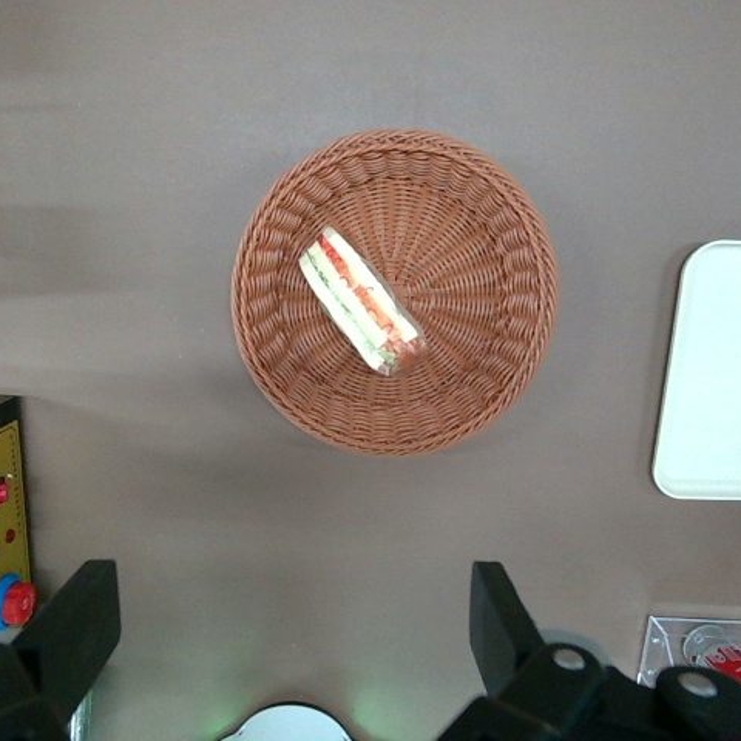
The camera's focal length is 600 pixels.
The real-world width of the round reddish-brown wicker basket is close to 11.4 inches.
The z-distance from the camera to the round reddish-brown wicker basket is 22.2 inches.
